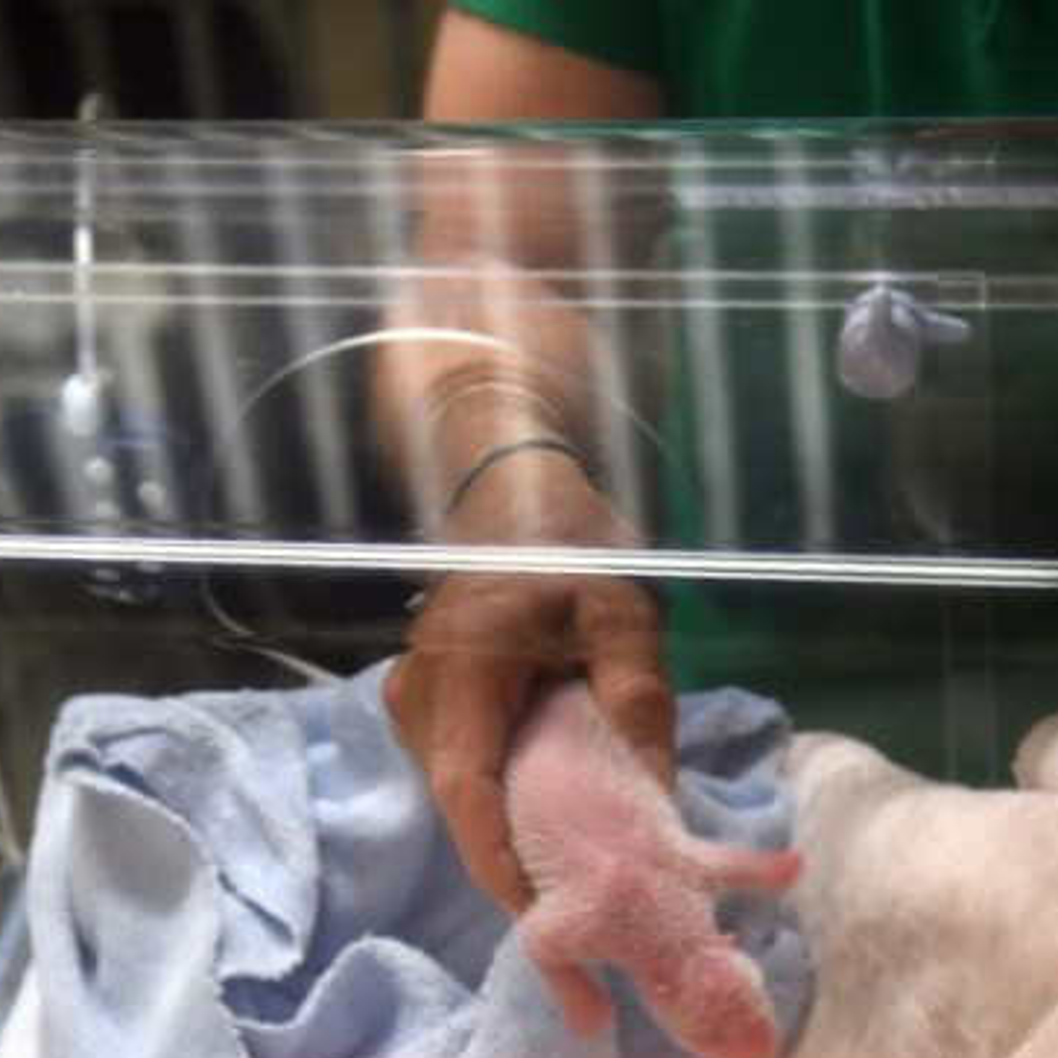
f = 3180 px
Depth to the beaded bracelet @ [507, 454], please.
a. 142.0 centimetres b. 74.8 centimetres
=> a
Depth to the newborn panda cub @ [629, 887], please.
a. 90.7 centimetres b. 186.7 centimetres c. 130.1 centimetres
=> c
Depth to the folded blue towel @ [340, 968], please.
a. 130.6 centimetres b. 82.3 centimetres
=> a
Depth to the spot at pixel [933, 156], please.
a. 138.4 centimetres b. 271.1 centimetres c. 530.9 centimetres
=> a
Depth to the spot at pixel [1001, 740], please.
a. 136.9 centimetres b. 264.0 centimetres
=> a
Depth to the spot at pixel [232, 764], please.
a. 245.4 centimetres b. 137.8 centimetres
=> b
